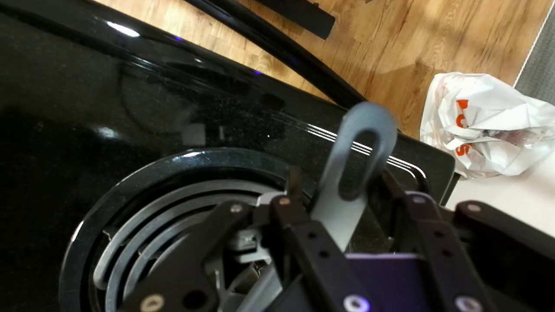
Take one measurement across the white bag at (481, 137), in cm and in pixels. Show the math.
Physical span: about 34.0 cm
Edge pixels: (463, 175), (507, 84)
Span in the image = sqrt((507 - 463)^2 + (175 - 84)^2) = 101 px
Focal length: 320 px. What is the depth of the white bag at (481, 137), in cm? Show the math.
Depth = focal length * physical span / span in the image = 320 * 34.0 / 101 = 107.7 cm
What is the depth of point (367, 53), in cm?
122.6
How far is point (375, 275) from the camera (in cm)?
8.8
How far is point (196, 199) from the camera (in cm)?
24.2
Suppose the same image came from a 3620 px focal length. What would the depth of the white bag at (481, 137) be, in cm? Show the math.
Depth = focal length * physical span / span in the image = 3620 * 34.0 / 101 = 1218.6 cm
